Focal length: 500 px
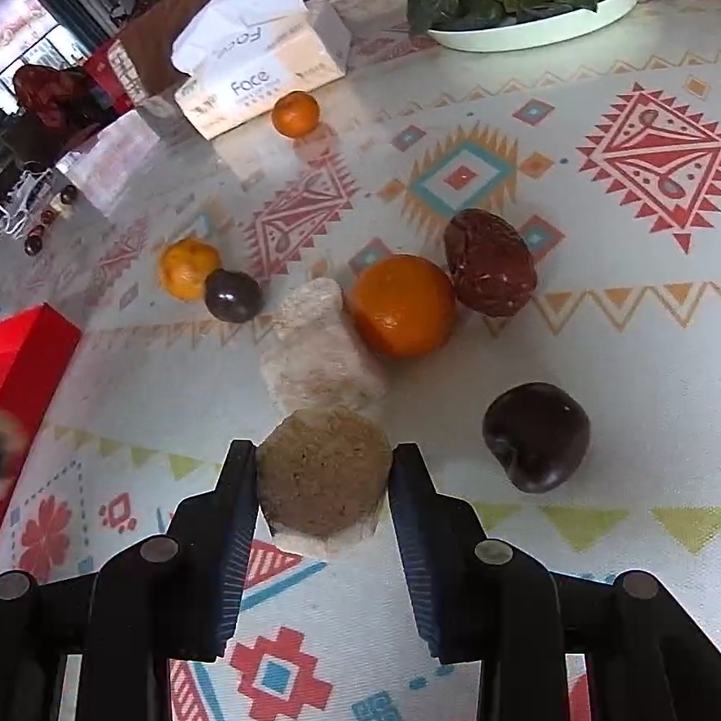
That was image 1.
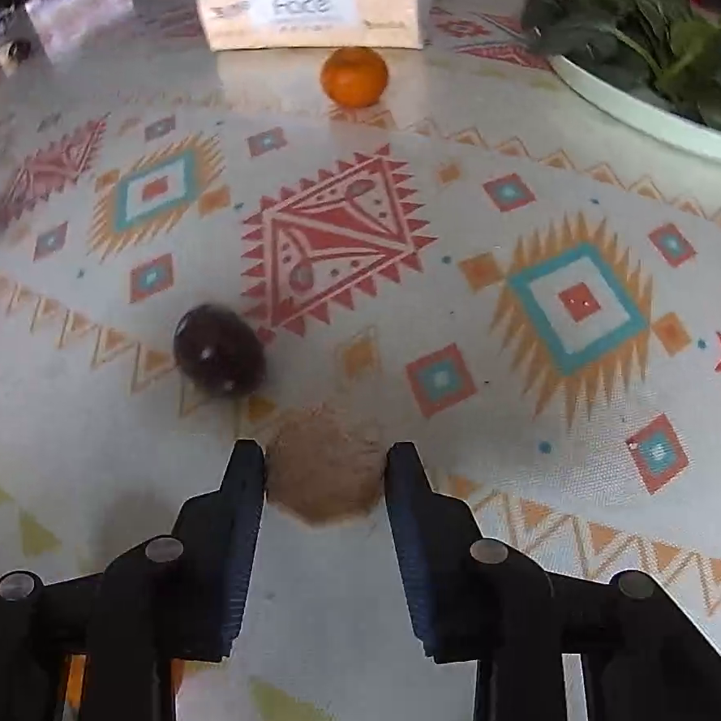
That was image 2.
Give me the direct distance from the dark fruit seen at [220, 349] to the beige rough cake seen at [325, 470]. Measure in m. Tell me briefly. It comes to 0.043 metres.
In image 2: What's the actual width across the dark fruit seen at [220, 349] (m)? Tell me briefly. Around 0.030 metres, I'd say.
